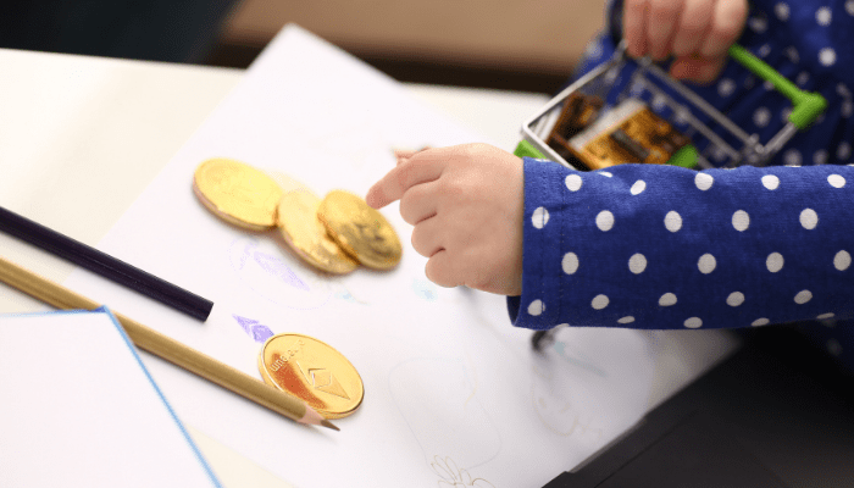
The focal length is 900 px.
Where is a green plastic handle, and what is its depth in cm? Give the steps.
Location: (785, 87)
Edges: (731, 45), (818, 116)
Apparent size = √((818 − 731)² + (116 − 45)²) = 112 px
Actual size ≈ 4.7 cm
Depth = focal length × actual size ÷ apparent size = 900 × 4.7 ÷ 112 = 37.8 cm
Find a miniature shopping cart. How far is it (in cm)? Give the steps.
Location: (656, 120)
Edges: (522, 127), (825, 107)
Apparent size = √((825 − 522)² + (127 − 107)²) = 304 px
Actual size ≈ 12.8 cm
Depth = focal length × actual size ÷ apparent size = 900 × 12.8 ÷ 304 = 37.9 cm
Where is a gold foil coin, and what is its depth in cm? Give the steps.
Location: (312, 373)
Edges: (264, 345), (361, 401)
Apparent size = √((361 − 264)² + (401 − 345)²) = 112 px
Actual size ≈ 3.9 cm
Depth = focal length × actual size ÷ apparent size = 900 × 3.9 ÷ 112 = 31.3 cm
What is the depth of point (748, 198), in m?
0.31
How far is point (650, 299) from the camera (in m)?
0.31
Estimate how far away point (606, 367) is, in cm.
36.5
